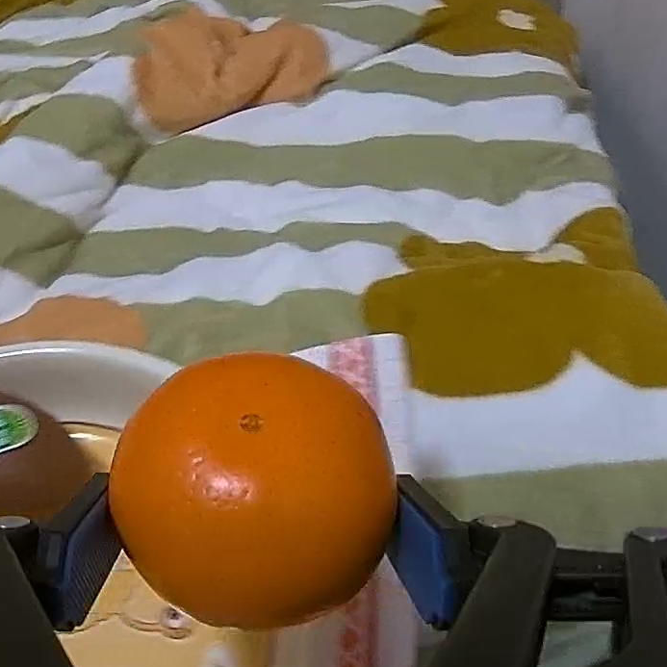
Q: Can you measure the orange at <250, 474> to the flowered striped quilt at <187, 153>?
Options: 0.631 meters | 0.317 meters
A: 0.631 meters
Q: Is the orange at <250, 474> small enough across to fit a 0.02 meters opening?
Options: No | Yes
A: No
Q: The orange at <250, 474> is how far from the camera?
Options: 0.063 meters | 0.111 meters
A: 0.111 meters
